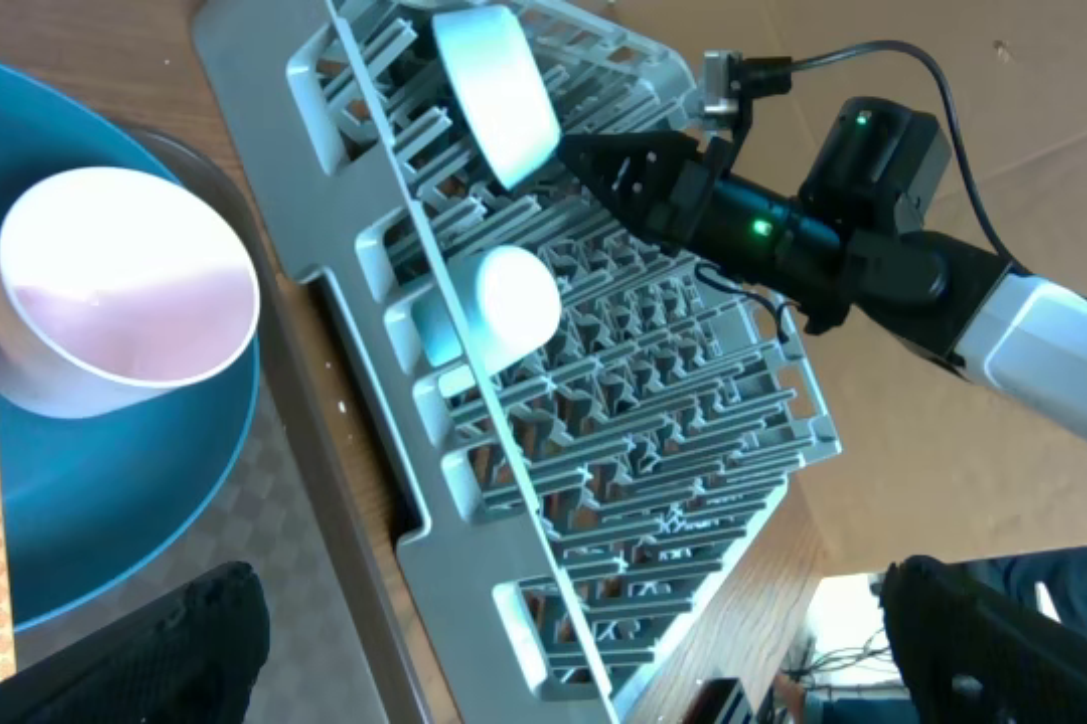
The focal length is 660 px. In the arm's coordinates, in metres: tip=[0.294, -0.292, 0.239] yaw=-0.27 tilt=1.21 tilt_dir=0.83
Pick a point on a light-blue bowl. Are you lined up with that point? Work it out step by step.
Light-blue bowl: at (115, 475)
Where the gripper would land, going straight down: (34, 672)
Offset right in the picture ≈ -0.001 m
Offset up in the picture ≈ 0.069 m
Picture right, in the arm's axes = (cos(yaw), sin(yaw)) = (cos(-0.27), sin(-0.27)) = (0.964, -0.267)
Picture up, in the arm's axes = (-sin(yaw), cos(yaw)) = (0.267, 0.964)
Move = offset right × picture right + offset up × picture up = -0.001 × (0.964, -0.267) + 0.069 × (0.267, 0.964) = (0.017, 0.067) m
Target = tip + move = (0.294, -0.292) + (0.017, 0.067) = (0.311, -0.225) m
Length of the move = √(0.017² + 0.067²) = 0.069 m
Lined up (within 0.02 m)? 0.069 ≥ 0.02, so no
